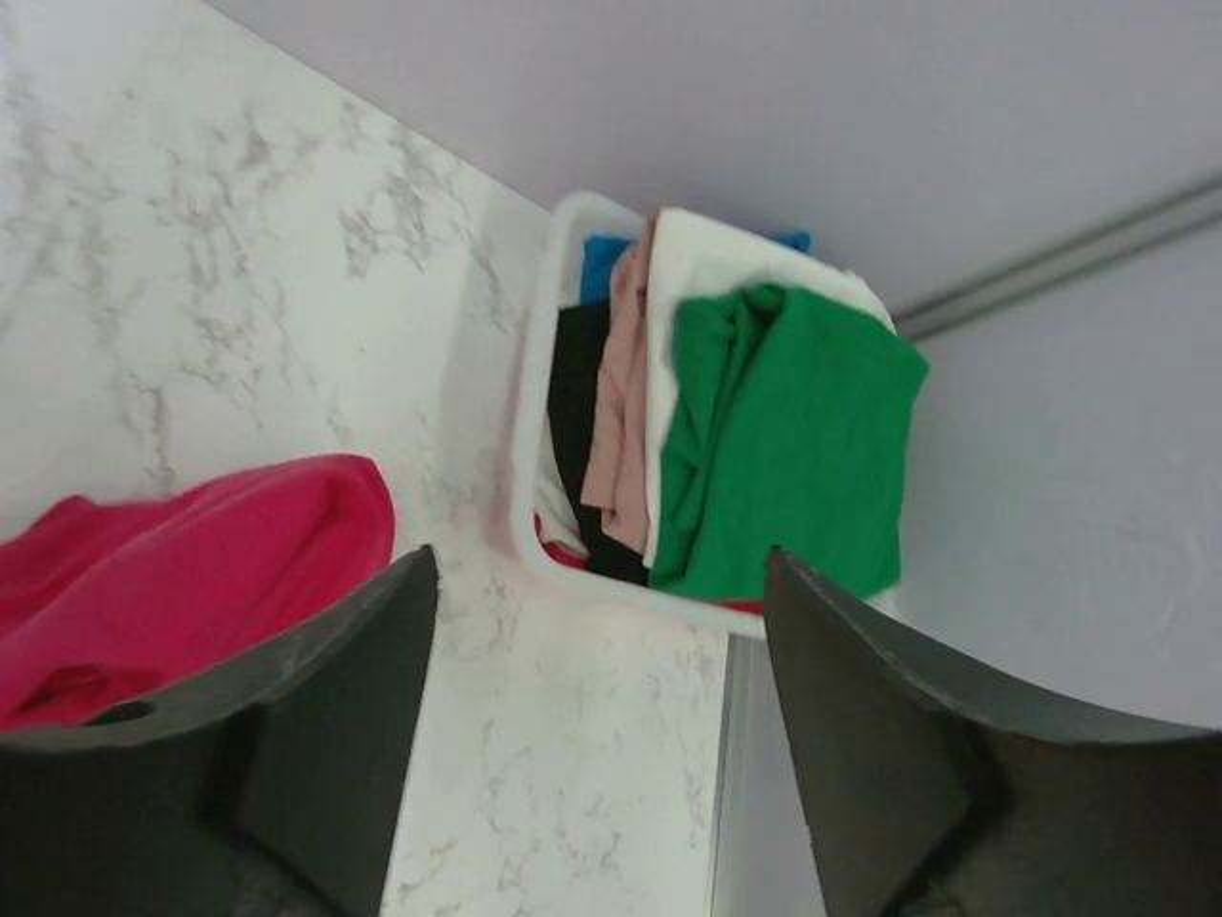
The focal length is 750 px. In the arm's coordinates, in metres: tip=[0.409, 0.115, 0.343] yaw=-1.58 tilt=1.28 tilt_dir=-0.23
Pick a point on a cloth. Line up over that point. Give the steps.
Cloth: pixel (787, 444)
Spot straight below the gripper: (246, 665)
Gap right in the picture ~ 0.281 m
Gap up in the picture ~ 0.142 m
Picture right, in the arm's axes = (cos(yaw), sin(yaw)) = (cos(-1.58), sin(-1.58)) = (-0.009, -1.000)
Picture up, in the arm's axes = (-sin(yaw), cos(yaw)) = (1.000, -0.009)
Move = gap right * picture right + gap up * picture up = 0.281 * (-0.009, -1.000) + 0.142 * (1.000, -0.009) = (0.139, -0.282) m
Target = tip + move = (0.409, 0.115) + (0.139, -0.282) = (0.548, -0.167) m
Length of the move = sqrt(0.139**2 + (-0.282)**2) = 0.314 m
Lined up to begin with (within 0.02 m)? 0.314 >= 0.02, so no
